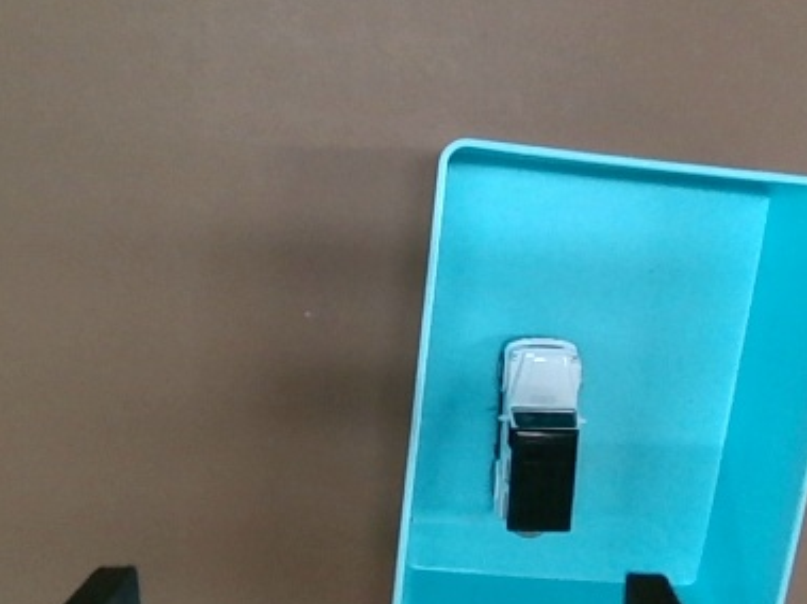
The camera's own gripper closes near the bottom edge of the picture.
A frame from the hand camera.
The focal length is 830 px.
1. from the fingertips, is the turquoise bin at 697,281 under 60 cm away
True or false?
true
